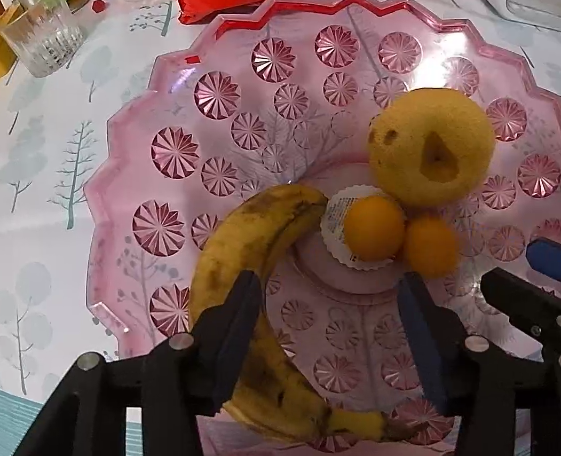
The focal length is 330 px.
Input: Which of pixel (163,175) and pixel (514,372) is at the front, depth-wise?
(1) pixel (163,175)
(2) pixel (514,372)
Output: 2
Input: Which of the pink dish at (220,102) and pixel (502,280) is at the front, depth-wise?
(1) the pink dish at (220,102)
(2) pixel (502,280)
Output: 2
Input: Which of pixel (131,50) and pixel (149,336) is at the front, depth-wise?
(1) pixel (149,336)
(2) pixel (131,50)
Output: 1
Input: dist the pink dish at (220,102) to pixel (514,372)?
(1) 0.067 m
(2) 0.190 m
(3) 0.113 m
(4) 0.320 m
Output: 2
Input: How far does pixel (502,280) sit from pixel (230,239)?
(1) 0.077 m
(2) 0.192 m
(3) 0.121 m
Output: 3
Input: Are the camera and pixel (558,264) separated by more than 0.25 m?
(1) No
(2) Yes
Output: 1
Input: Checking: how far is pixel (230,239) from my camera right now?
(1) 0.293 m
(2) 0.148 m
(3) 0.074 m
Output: 2
